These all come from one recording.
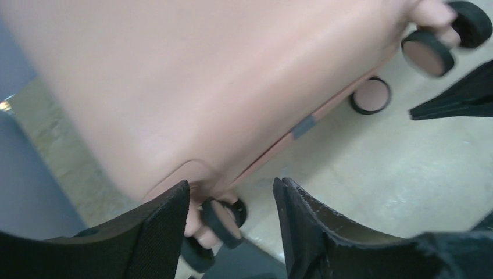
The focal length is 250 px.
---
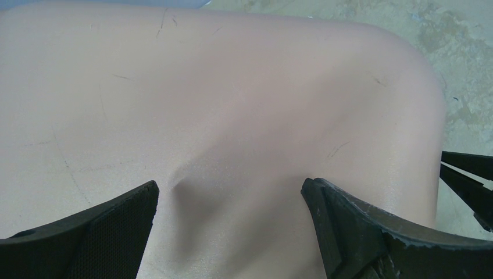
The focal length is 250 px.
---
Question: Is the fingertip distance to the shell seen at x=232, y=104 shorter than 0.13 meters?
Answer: Yes

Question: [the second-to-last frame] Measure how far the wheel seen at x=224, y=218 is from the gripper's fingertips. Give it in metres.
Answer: 0.108 meters

